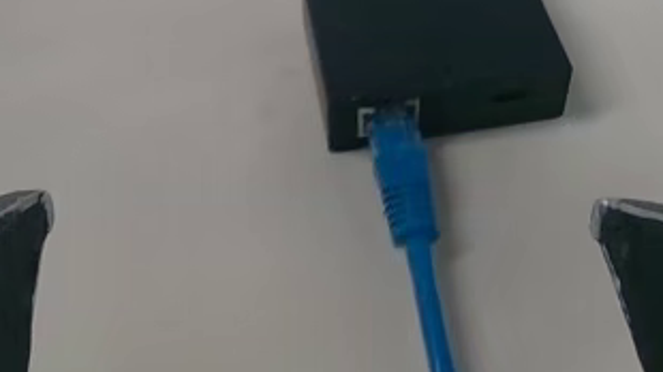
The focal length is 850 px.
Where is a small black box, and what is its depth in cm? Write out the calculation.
Position in the image: (437, 33)
Edge pixels: (314, 63), (553, 26)
Apparent size = sqrt((553 - 314)**2 + (63 - 26)**2) = 242 px
True size ~ 5.4 cm
Distance = focal length * true size / apparent size = 850 * 5.4 / 242 = 19.0 cm
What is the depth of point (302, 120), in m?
0.20
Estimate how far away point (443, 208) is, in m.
0.18
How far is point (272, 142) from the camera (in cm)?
19.5
